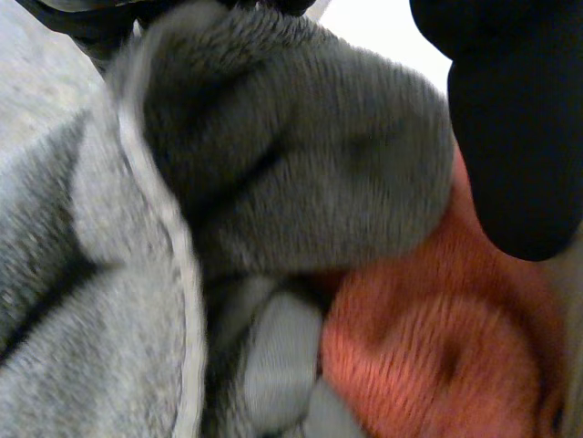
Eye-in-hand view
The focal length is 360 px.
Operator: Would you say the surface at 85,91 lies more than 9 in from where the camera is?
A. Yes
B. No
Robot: A.
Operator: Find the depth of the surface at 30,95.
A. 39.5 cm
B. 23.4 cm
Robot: A.
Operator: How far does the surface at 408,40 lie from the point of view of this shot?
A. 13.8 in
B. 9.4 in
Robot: A.
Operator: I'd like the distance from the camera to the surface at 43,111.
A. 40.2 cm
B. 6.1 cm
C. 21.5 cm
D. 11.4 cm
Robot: A.
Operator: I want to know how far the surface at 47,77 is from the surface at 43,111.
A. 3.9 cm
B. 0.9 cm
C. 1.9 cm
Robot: A.
